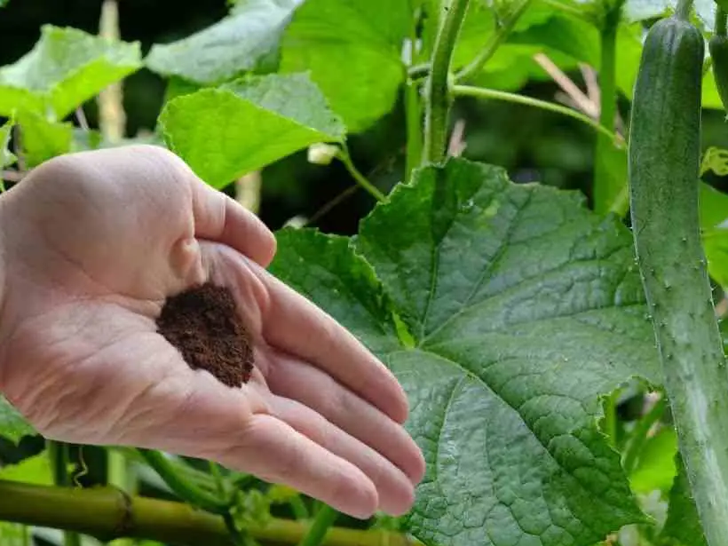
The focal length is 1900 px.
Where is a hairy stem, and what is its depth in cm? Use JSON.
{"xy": [534, 104], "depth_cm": 86.6}
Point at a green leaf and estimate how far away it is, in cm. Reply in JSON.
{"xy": [496, 352], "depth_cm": 78.3}
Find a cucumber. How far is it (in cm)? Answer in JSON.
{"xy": [692, 304], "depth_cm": 69.4}
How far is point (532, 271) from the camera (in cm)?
81.7
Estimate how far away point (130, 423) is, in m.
0.701
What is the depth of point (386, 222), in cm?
82.5
